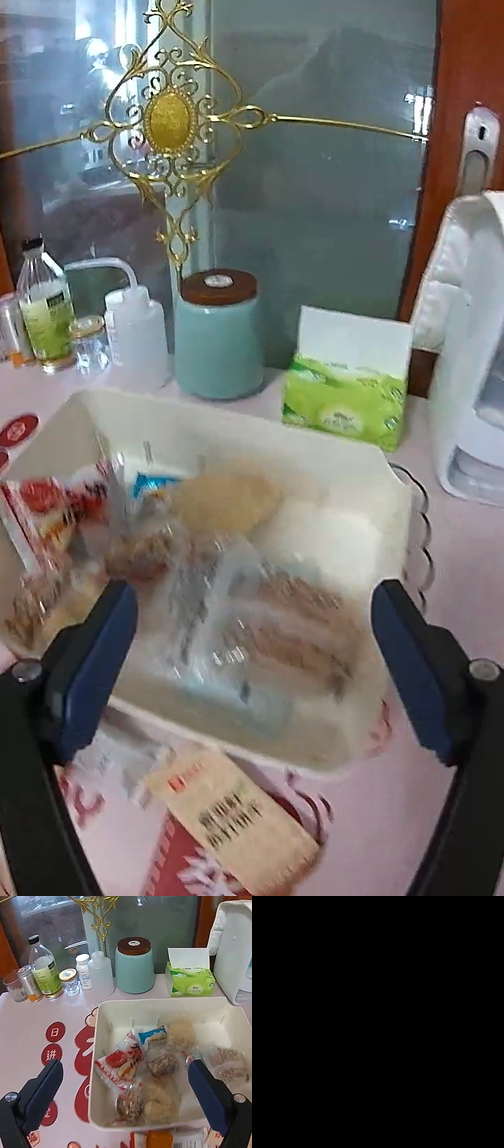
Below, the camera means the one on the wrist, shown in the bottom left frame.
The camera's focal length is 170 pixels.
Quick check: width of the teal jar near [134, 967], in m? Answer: Close to 0.101 metres.
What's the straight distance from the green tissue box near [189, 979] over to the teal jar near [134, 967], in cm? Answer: Around 15.0 centimetres, point to point.
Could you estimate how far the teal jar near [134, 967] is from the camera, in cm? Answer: Approximately 42.4 centimetres.
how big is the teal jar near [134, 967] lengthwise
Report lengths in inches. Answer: 6.3 inches.
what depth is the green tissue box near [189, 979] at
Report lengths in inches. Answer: I'd say 17.0 inches.
